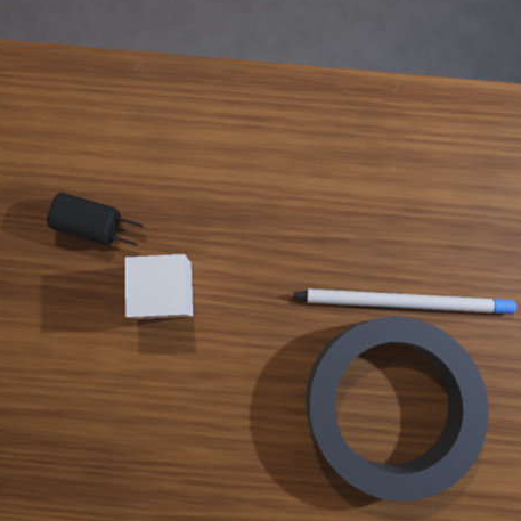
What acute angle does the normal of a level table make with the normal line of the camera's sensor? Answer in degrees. 9 degrees.
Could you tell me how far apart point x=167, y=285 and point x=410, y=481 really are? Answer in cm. 18 centimeters.
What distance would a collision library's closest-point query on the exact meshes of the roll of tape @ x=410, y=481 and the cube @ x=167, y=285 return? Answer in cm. 8 centimeters.
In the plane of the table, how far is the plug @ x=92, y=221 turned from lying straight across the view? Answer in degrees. 16 degrees.
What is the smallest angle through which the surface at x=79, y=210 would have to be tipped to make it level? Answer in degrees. 2 degrees.
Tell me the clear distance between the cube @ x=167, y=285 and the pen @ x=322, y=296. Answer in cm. 6 centimeters.
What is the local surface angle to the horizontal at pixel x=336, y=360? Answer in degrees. 0 degrees.
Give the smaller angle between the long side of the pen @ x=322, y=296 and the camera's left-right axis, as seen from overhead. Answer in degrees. 3 degrees.
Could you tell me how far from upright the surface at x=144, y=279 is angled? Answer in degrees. 90 degrees.
